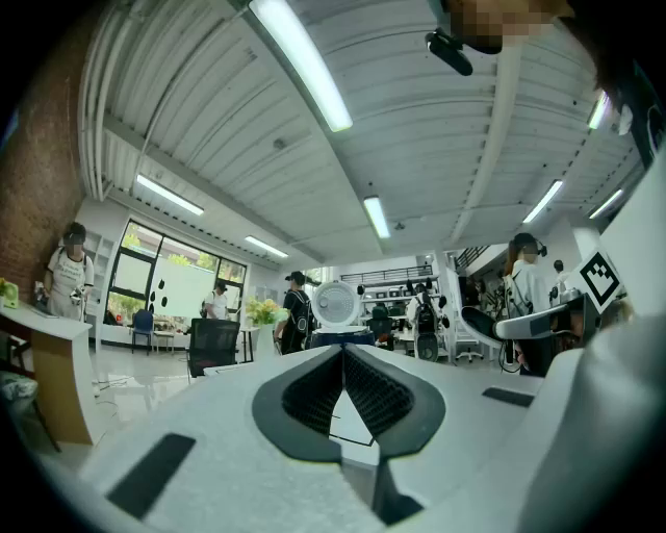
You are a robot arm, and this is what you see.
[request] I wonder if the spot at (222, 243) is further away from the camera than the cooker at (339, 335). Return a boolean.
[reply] True
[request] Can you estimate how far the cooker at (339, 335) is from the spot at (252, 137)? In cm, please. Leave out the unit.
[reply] 213.8
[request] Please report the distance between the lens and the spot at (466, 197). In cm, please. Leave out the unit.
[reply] 217.1
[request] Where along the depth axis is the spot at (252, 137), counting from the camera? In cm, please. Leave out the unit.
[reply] 135.8
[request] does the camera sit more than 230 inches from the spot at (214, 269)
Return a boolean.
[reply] False
